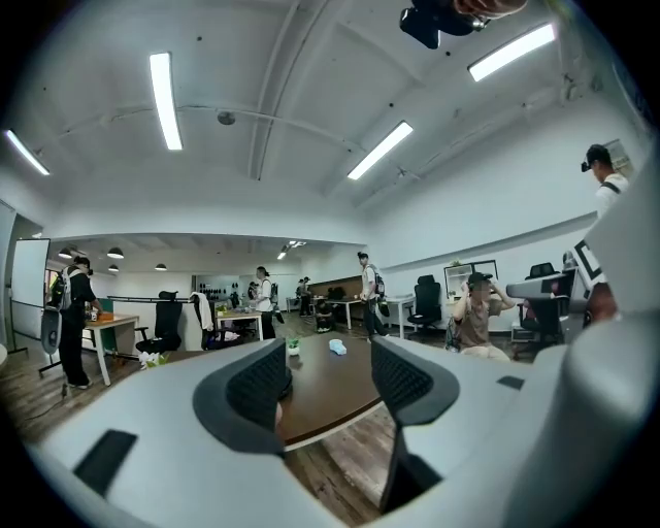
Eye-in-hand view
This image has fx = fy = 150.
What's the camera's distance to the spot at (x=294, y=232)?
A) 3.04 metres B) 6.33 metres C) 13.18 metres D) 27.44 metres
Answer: A
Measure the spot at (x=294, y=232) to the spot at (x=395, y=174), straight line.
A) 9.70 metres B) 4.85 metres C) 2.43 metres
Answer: C
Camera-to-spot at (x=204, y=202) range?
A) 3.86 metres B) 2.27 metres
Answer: B
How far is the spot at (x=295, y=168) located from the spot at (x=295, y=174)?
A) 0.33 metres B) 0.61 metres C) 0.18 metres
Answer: C
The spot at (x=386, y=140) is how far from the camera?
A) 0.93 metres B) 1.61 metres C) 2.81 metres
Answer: B
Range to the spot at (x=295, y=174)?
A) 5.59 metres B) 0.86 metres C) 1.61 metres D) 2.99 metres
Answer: D
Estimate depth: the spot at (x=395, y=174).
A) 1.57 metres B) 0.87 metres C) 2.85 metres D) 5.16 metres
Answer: C
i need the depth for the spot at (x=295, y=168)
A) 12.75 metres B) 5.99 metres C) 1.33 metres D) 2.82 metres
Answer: D
